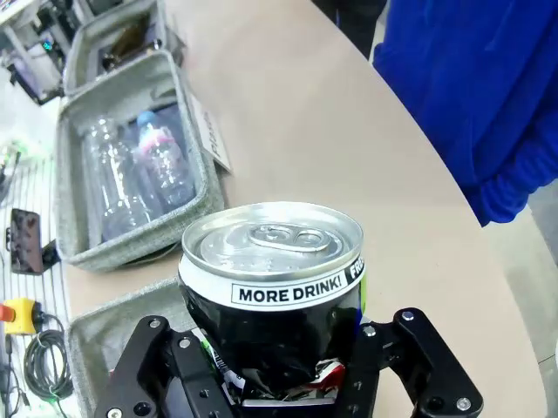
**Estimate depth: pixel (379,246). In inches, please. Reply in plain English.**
The depth of pixel (379,246) is 16.6 inches.

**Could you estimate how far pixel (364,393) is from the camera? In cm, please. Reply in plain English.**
The depth of pixel (364,393) is 8.0 centimeters.

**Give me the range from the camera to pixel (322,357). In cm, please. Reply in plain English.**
Pixel (322,357) has a depth from the camera of 10.3 centimeters.

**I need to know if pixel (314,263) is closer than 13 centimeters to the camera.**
Yes.

